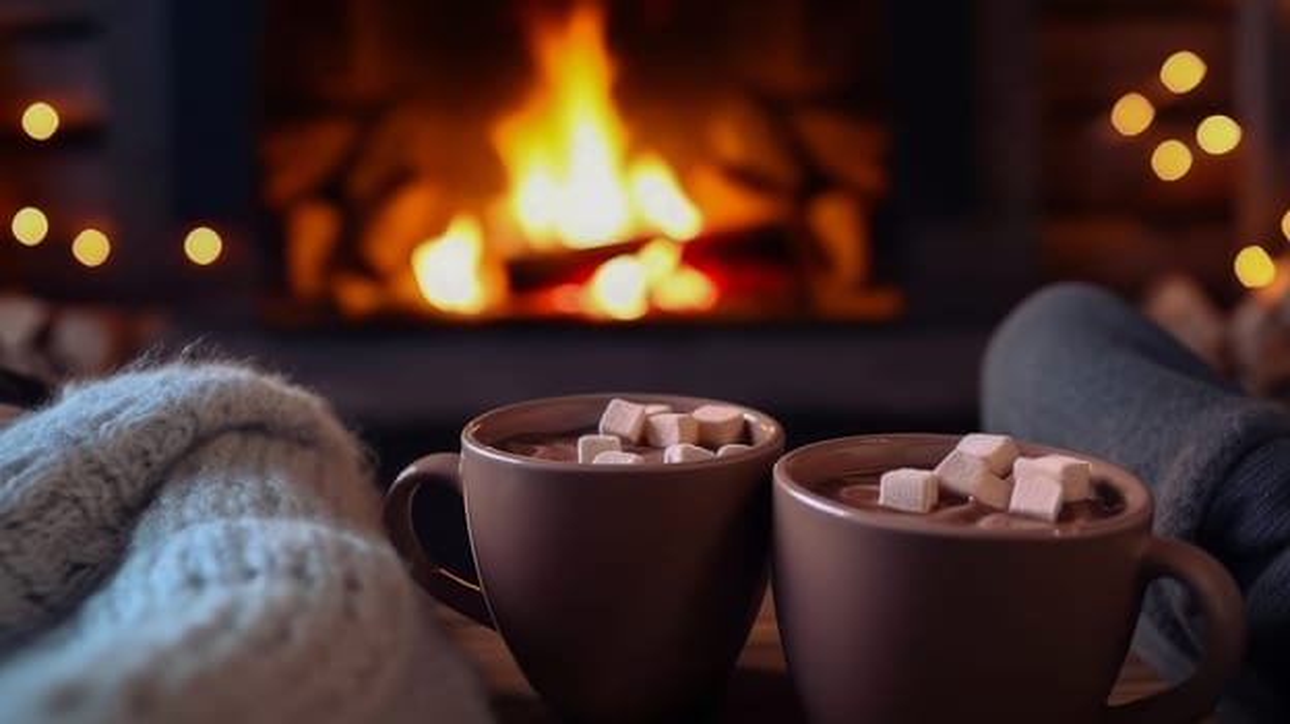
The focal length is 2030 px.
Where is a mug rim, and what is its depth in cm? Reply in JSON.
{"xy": [966, 532], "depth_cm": 46.4}
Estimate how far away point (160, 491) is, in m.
0.53
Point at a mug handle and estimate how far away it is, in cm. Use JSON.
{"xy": [412, 545], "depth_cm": 57.4}
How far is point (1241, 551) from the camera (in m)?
0.54
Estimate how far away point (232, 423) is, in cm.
56.1
